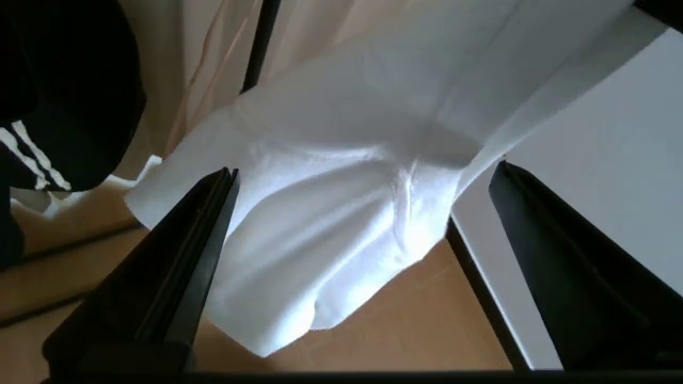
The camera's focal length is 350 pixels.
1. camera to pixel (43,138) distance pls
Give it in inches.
That's 15.3 inches.
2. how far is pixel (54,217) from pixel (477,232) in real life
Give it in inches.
Straight line: 58.3 inches.
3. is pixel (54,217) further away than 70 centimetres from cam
Yes
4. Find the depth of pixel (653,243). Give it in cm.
I'd estimate 94.1 centimetres.
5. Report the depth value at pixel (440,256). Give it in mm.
Close to 1551 millimetres.
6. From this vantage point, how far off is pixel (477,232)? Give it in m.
Roughly 1.442 metres from the viewpoint.
